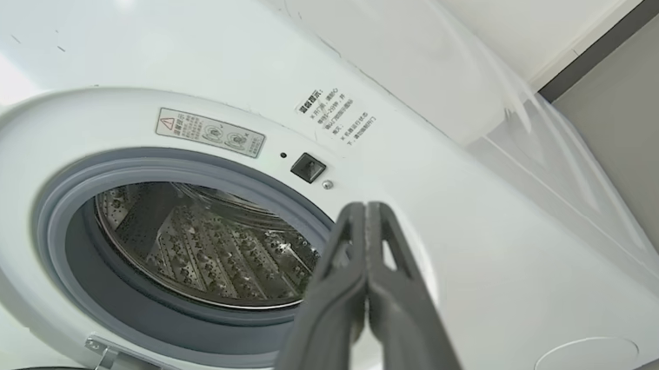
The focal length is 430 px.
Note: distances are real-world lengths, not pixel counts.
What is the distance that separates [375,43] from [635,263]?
1.153ft

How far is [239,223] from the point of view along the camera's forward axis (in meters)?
0.864

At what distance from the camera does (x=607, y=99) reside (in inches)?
29.75

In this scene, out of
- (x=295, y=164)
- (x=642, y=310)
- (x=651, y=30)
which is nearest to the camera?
(x=295, y=164)

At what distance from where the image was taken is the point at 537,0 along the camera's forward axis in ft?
2.515

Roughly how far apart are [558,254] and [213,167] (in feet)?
0.997

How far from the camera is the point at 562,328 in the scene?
0.422 metres

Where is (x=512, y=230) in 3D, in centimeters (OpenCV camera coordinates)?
(15.2, 3.8, 34.5)

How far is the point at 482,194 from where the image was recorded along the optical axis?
0.325 meters

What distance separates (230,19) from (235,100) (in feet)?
0.176

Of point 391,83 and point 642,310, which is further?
point 642,310

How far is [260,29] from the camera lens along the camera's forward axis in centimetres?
26.5

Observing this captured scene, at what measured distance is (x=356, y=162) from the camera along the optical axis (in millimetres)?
319

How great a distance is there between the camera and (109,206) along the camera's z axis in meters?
0.569

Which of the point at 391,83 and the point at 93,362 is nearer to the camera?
the point at 391,83

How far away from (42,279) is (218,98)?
1.150 feet

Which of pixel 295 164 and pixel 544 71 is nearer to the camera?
pixel 295 164

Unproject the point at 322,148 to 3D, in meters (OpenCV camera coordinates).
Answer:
(-0.005, -0.029, 0.337)

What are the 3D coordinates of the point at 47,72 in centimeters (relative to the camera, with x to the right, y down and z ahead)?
(-19.3, -7.7, 30.3)

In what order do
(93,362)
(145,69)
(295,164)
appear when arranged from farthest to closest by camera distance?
(93,362) → (295,164) → (145,69)

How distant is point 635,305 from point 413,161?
28.5 cm

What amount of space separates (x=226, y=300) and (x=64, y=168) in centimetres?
34.0

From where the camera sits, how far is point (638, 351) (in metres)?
0.440
